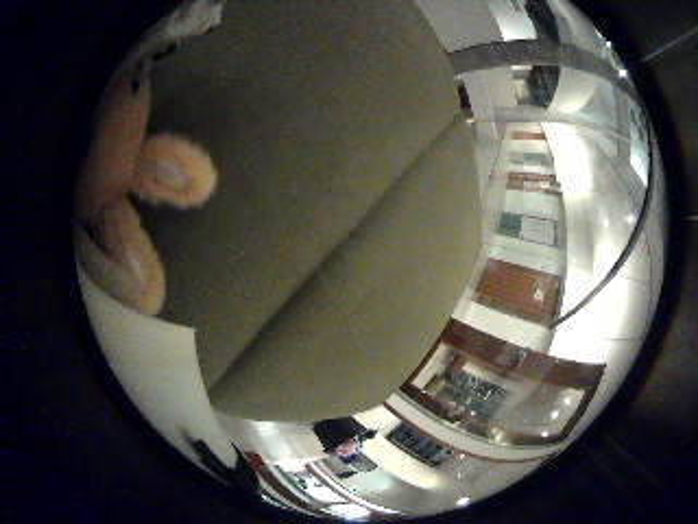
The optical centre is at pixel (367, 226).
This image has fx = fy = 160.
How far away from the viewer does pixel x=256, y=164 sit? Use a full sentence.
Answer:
The distance from the camera to pixel x=256, y=164 is 9.2 cm.
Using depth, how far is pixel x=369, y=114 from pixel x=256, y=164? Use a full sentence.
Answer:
The distance from pixel x=369, y=114 to pixel x=256, y=164 is 11.4 cm.
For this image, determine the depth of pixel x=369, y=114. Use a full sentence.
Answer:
The z-distance from the camera to pixel x=369, y=114 is 14.2 cm.
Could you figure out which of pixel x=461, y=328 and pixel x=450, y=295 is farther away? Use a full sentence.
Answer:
In this photo, of pixel x=461, y=328 and pixel x=450, y=295, the more distant one is pixel x=461, y=328.
